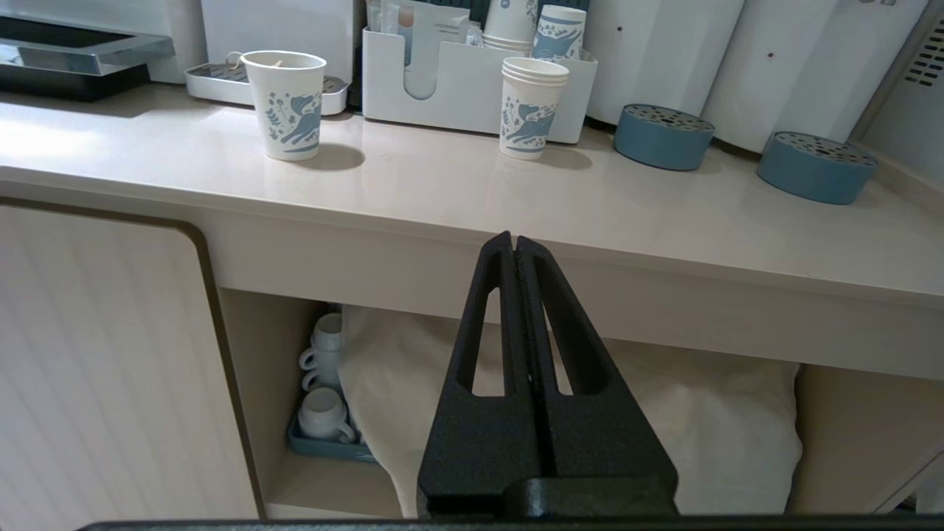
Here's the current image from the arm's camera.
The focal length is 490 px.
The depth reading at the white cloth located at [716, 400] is 69cm.
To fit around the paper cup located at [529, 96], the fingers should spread 6cm.
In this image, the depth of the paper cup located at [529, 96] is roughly 52cm.
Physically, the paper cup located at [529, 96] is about 11cm in length.
